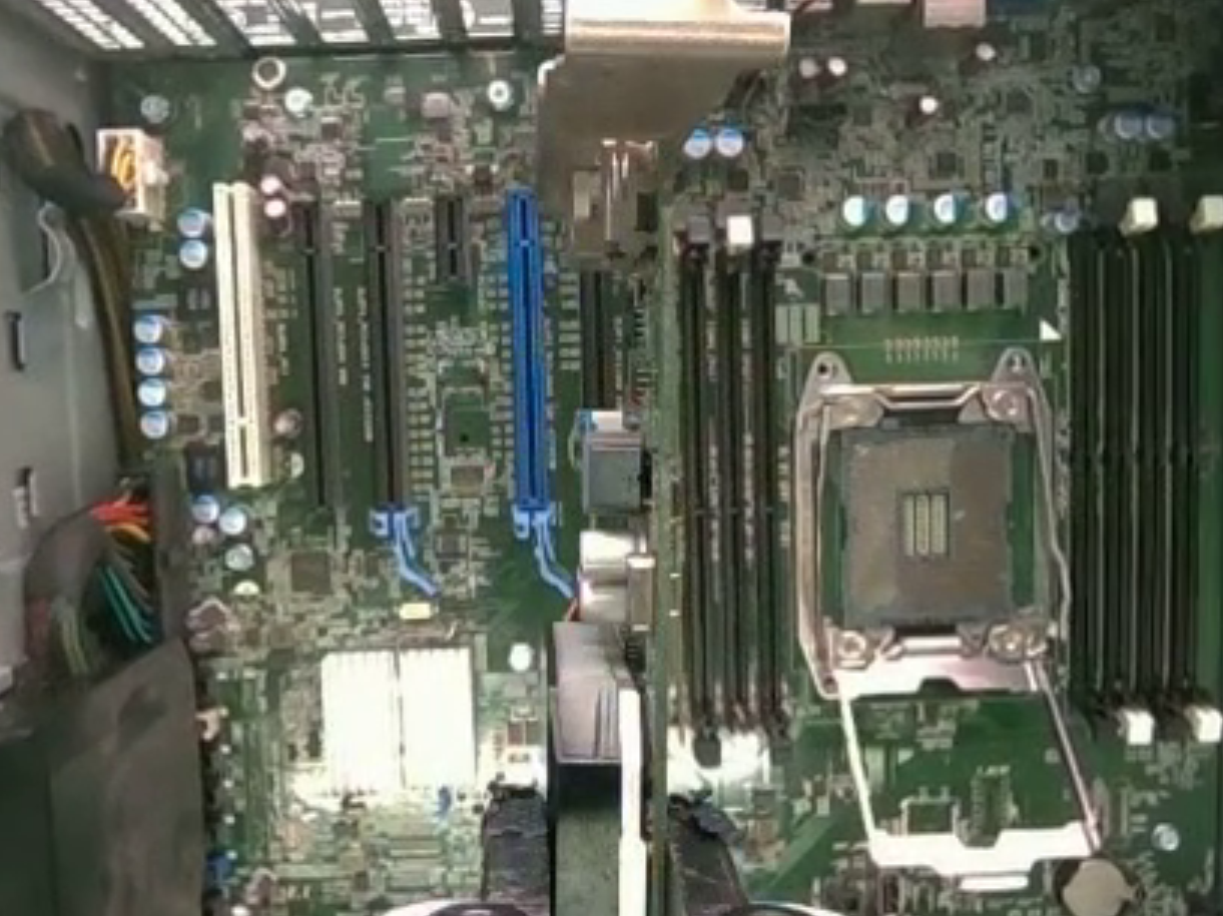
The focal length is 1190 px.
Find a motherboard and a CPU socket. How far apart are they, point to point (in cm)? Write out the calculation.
Motherboard: pixel (893, 409), depth ≈ 34.8 cm
CPU socket: pixel (933, 575), depth ≈ 35.1 cm
Offset across the image ≈ 5.1 cm
Depth offset = 35.1 − 34.8 = 0.3 cm
Straight-line distance = √(offset across the image² + depth offset²) = √(5.1² + 0.3²) = 5.1 cm
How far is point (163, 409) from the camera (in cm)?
34.5
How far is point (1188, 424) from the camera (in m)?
0.346
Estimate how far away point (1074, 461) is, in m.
0.349
